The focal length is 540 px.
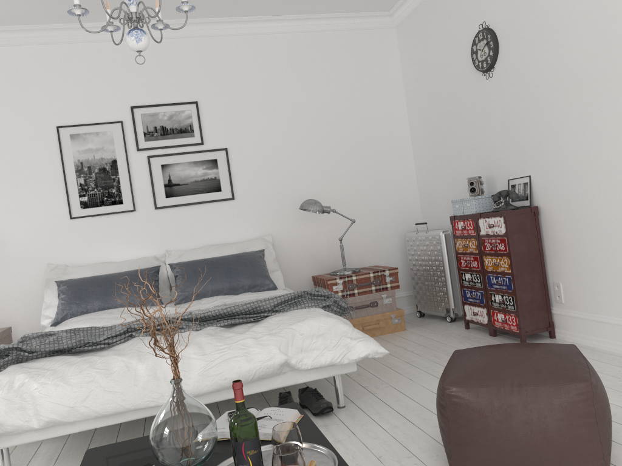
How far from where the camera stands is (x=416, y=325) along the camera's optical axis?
15.8ft

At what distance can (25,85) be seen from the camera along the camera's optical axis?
4603mm

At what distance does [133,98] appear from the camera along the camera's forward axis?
4.83m

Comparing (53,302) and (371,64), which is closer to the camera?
(53,302)

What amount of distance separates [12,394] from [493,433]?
6.85 feet

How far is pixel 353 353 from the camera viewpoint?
276 cm

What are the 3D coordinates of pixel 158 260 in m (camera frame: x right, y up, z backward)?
(-1.34, -0.24, -4.74)

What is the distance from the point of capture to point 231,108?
505cm

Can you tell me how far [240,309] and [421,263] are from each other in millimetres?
2335

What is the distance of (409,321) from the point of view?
502 centimetres

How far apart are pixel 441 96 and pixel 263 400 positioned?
3.08 metres

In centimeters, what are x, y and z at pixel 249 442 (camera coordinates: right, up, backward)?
(-17, -58, -149)

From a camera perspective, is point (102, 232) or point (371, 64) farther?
point (371, 64)

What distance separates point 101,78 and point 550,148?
12.2 feet

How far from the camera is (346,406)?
117 inches

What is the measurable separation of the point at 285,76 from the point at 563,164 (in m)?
2.75

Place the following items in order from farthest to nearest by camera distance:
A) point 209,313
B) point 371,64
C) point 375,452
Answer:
1. point 371,64
2. point 209,313
3. point 375,452

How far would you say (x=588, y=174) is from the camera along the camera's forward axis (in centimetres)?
330

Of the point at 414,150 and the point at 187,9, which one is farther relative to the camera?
the point at 414,150

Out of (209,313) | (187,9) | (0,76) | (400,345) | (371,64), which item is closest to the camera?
(187,9)

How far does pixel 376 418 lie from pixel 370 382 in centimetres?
61

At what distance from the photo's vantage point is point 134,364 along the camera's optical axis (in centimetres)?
263

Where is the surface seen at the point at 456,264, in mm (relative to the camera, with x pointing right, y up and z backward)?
(1271, -273, -4707)
